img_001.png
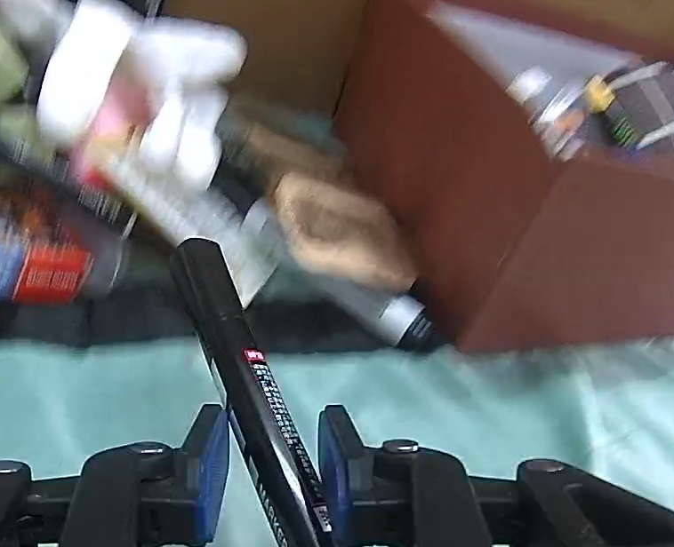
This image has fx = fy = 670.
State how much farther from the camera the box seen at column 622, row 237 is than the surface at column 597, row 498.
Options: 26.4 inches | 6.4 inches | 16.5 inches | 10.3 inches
6.4 inches
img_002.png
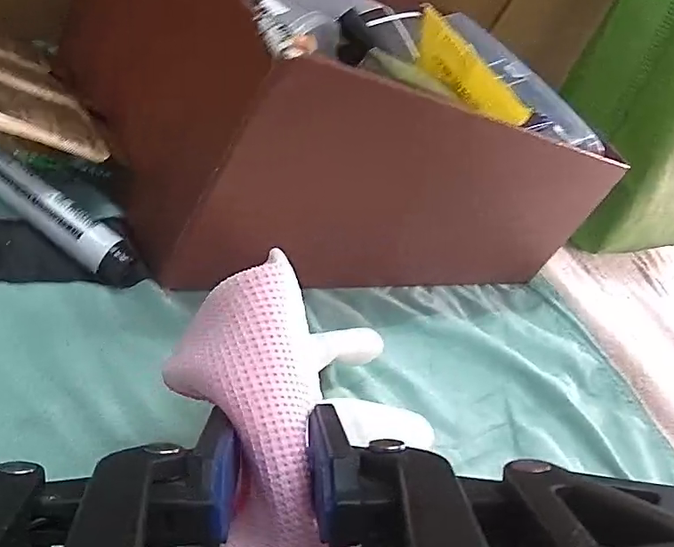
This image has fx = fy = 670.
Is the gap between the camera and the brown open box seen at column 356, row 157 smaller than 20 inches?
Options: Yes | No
Yes
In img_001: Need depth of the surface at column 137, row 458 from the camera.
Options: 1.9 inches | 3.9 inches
3.9 inches
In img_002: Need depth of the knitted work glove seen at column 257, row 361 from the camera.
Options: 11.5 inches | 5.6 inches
5.6 inches
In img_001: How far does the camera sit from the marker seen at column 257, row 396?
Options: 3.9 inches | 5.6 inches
5.6 inches
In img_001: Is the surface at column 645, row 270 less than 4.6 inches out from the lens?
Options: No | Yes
No
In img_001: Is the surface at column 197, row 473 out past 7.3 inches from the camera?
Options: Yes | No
No
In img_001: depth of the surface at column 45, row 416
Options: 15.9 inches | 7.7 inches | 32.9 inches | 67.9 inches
7.7 inches
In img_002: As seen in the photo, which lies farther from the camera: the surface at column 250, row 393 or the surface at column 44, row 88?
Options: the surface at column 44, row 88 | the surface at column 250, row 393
the surface at column 44, row 88
